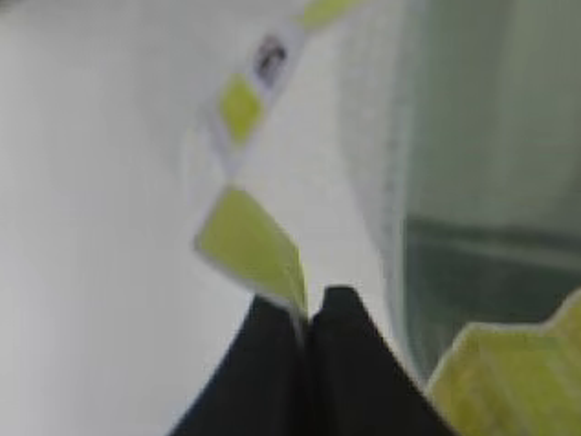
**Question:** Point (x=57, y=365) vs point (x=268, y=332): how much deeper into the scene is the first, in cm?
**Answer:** Roughly 19.8 cm

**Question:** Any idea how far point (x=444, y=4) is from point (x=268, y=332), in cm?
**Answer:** Roughly 21.5 cm

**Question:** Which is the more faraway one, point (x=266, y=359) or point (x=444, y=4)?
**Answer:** Point (x=444, y=4)

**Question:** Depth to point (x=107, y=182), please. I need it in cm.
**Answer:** Roughly 30.1 cm

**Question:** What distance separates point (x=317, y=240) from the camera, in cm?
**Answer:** Roughly 30.3 cm

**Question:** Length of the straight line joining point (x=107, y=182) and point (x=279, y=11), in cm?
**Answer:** Roughly 8.1 cm

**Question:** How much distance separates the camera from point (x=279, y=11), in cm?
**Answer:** Roughly 29.8 cm

